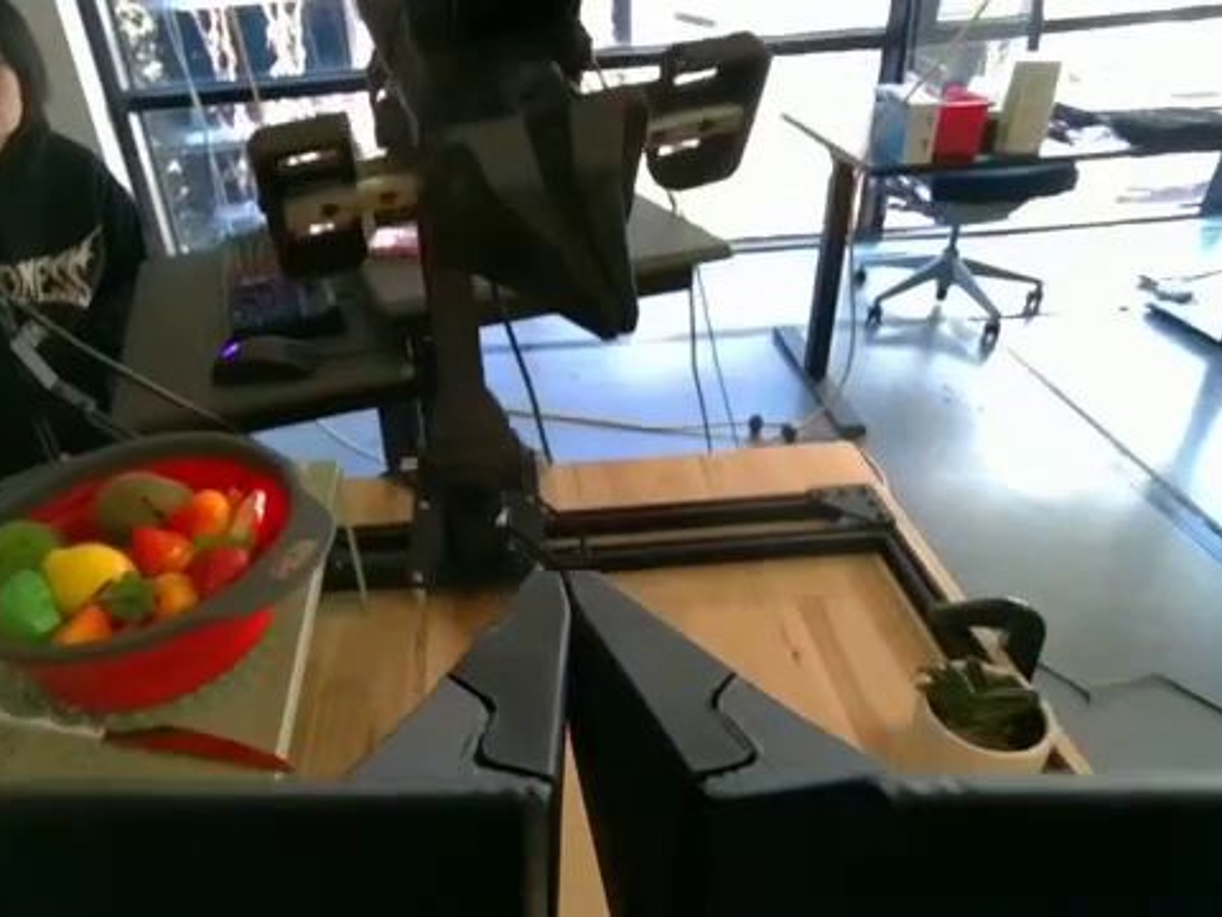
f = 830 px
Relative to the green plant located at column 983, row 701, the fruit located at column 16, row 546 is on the left in the image.
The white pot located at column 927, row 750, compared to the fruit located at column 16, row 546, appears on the right side in the image.
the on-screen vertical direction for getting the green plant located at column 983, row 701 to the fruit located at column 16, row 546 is up
